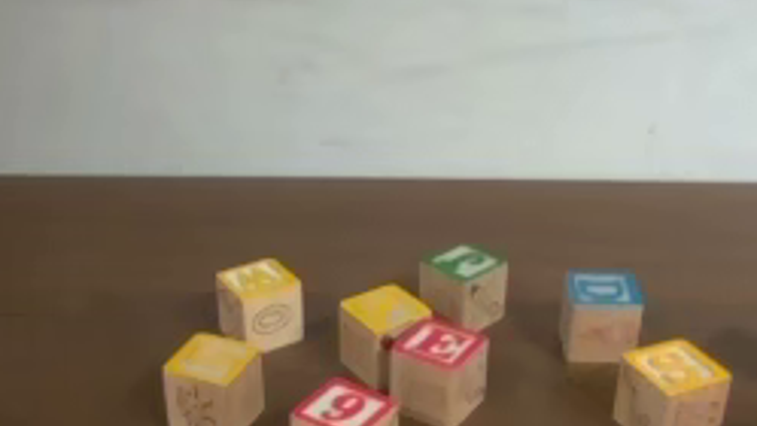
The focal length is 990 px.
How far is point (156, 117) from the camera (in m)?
0.617
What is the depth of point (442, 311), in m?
0.465
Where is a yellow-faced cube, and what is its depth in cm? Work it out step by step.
Position in the image: (673, 384)
Endpoints: (617, 384), (723, 410)
Apparent span = √((723 - 617)² + (410 - 384)²) = 109 px
Real span ≈ 4.0 cm
Distance = focal length · real span / apparent span = 990 · 4.0 / 109 = 36.3 cm
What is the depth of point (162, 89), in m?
0.607
